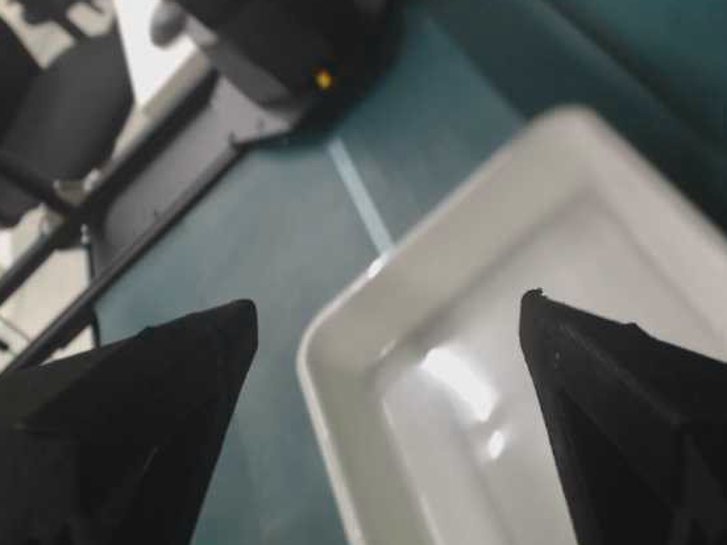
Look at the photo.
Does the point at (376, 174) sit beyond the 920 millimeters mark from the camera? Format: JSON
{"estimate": false}

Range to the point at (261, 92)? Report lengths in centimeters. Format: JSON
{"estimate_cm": 75.8}

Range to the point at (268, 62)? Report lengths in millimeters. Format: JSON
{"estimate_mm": 733}

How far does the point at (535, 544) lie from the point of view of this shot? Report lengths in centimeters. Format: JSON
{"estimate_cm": 38.7}

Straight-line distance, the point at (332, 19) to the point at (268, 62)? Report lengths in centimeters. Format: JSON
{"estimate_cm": 6.5}

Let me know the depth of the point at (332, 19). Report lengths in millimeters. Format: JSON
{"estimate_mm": 725}

